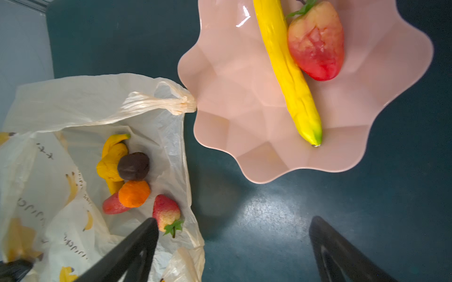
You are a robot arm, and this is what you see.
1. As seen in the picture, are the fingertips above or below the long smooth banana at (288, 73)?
Below
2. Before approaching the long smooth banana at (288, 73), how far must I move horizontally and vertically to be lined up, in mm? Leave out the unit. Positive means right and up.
[75, 64]
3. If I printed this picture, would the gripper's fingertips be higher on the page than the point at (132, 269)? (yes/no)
Yes
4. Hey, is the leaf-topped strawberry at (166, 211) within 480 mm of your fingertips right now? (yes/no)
Yes
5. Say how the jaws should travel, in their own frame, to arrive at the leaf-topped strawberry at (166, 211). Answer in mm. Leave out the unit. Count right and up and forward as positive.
[-128, -178, 156]
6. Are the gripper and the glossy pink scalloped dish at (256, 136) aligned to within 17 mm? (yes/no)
No
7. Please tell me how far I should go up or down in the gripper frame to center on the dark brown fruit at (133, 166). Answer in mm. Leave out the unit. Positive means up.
-114
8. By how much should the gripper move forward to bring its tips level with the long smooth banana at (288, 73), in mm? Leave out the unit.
151
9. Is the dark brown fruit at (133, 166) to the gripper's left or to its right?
left
